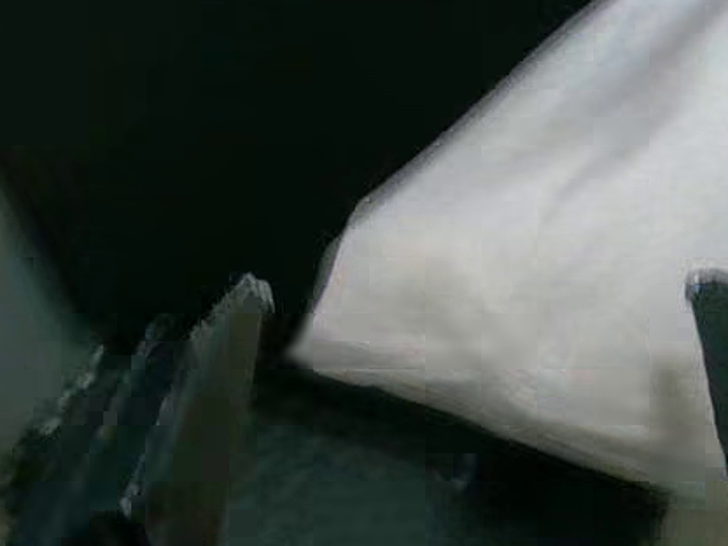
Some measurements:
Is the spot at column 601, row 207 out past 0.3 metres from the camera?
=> nope
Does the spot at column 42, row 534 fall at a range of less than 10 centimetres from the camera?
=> yep
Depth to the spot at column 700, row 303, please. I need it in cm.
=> around 10.6 centimetres
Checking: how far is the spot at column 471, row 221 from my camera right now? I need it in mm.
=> around 173 millimetres
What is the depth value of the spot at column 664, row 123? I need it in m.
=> around 0.158 metres
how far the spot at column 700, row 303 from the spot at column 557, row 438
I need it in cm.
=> around 7.1 centimetres
